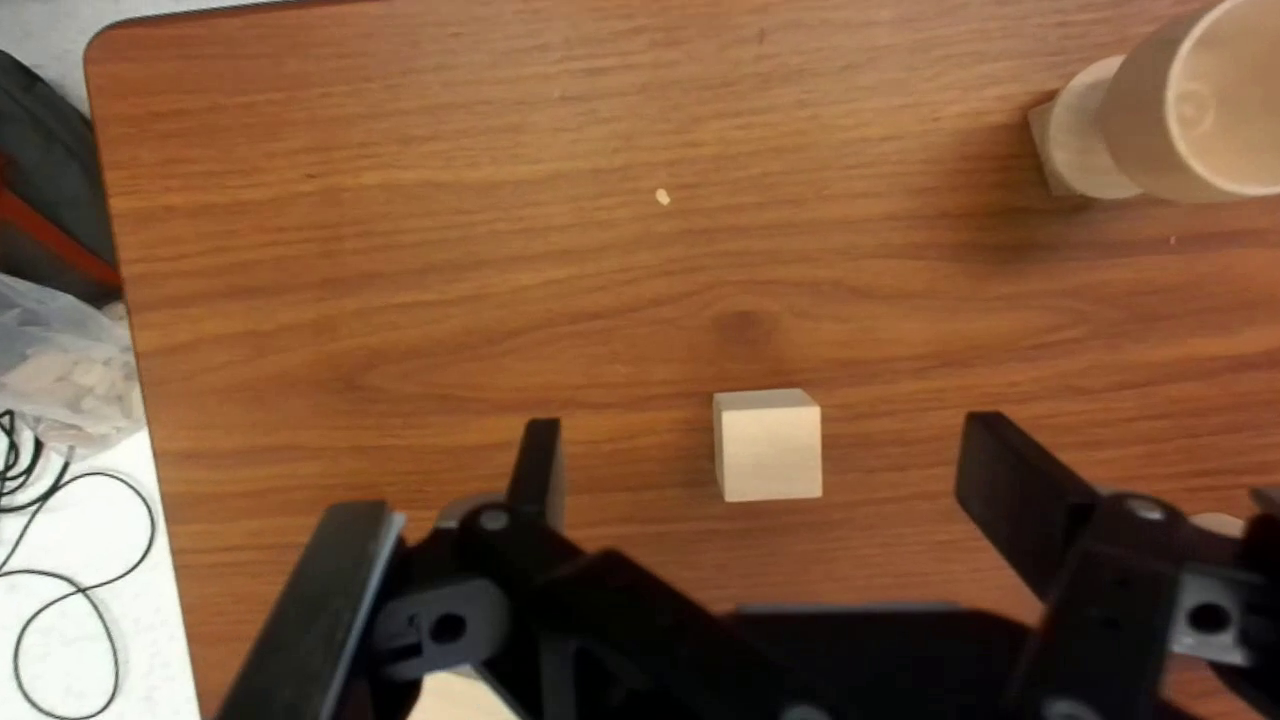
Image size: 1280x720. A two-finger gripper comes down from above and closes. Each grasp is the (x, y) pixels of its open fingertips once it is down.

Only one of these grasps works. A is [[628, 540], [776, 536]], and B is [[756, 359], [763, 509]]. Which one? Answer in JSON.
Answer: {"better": "B", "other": "misses"}

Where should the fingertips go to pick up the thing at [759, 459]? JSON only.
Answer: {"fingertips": [[686, 439], [838, 431]]}

